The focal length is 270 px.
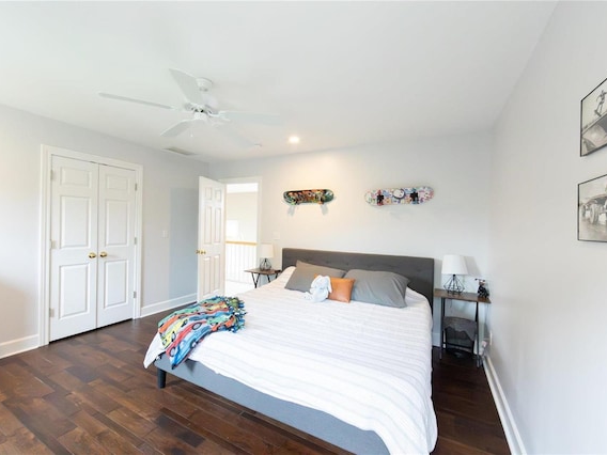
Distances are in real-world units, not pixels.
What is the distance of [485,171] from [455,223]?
25.9 inches

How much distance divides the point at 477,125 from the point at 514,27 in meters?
1.60

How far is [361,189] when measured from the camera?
148 inches

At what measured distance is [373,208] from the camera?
369 centimetres

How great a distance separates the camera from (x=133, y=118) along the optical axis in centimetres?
289

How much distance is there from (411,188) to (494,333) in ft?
5.74

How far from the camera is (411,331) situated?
2192 mm

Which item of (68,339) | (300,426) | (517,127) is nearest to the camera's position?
(300,426)

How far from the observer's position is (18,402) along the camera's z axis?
80.8 inches

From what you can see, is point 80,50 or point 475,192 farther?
point 475,192

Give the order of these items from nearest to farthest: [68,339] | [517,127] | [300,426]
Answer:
[300,426], [517,127], [68,339]

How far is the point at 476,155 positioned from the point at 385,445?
3.06m

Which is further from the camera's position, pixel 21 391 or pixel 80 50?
pixel 21 391

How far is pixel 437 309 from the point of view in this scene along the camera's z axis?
3376 mm

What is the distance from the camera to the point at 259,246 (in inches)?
173

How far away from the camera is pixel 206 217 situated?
167 inches

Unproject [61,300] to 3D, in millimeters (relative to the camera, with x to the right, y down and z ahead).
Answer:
(-2840, 856, 3150)

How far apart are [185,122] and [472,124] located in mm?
2894

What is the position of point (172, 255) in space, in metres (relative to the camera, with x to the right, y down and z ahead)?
(-2.13, 0.46, 4.41)

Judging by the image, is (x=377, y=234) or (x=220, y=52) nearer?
(x=220, y=52)

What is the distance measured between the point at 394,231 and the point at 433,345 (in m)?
1.43

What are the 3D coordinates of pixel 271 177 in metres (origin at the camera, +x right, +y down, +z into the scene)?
(-0.51, -0.80, 4.40)

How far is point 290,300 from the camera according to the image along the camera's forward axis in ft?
9.66
